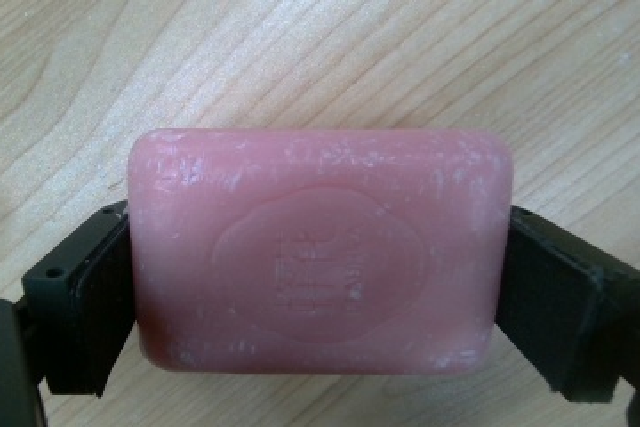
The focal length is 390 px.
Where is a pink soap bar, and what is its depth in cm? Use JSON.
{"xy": [319, 235], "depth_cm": 6.9}
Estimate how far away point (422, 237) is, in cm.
6.9
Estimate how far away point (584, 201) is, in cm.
10.1
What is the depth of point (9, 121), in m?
0.10
